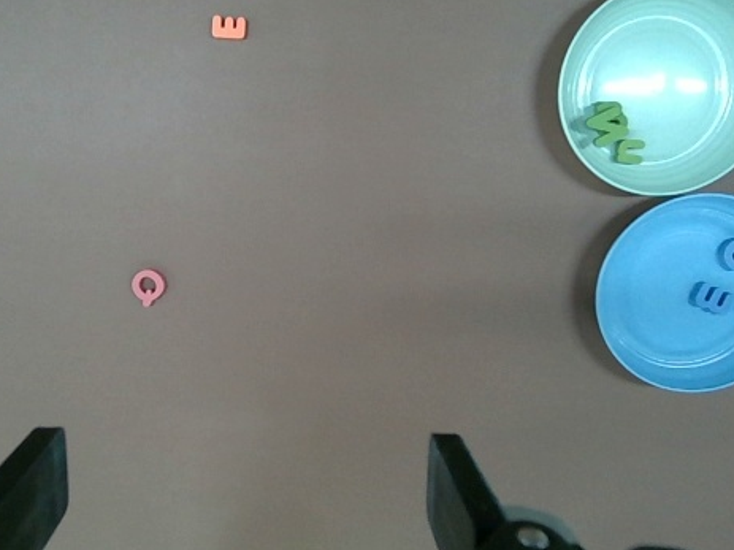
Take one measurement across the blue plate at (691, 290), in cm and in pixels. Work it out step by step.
Real size ≈ 19.5 cm
Edges: (692, 195), (692, 390)
Apparent size = 390 - 195 = 195 px
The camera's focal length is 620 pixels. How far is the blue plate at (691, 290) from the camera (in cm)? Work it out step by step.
Distance = focal length × real size / apparent size = 620 × 19.5 / 195 = 62.0 cm
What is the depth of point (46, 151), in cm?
62.1
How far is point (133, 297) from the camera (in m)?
0.64
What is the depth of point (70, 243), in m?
0.63
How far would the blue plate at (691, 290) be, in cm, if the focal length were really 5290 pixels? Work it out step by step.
Distance = focal length × real size / apparent size = 5290 × 19.5 / 195 = 529.0 cm
